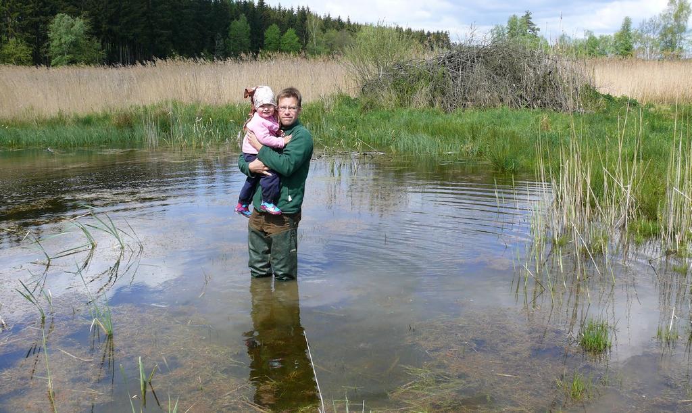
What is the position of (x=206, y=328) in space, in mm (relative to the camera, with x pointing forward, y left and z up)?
(4004, 1002, -874)

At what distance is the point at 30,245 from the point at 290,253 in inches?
123

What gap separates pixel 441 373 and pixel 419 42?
57.2 feet

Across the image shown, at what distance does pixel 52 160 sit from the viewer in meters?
12.4

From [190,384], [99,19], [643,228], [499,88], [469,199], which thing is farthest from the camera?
[99,19]

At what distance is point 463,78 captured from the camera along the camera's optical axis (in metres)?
16.8

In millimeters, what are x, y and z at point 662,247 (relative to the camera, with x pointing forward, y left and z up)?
(5324, -3024, -394)

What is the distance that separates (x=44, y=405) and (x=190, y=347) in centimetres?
92

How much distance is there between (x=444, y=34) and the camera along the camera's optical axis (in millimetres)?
18281

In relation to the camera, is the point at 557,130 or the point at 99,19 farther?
the point at 99,19

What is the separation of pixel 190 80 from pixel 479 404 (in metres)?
17.2

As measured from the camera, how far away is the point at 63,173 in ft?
34.5

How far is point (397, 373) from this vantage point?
3.36 m

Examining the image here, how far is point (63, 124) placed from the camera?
1644 cm

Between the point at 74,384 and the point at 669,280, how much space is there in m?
4.56

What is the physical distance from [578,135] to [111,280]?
9447 millimetres

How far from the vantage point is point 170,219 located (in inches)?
274

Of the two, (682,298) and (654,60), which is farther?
(654,60)

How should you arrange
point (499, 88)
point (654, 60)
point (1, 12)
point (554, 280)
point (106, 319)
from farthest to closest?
point (1, 12), point (654, 60), point (499, 88), point (554, 280), point (106, 319)

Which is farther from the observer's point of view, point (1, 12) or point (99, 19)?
point (99, 19)

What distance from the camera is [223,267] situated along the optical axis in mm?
5246

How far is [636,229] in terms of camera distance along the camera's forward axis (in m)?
5.95

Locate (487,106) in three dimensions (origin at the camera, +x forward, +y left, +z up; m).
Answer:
(16.44, -4.17, 2.95)
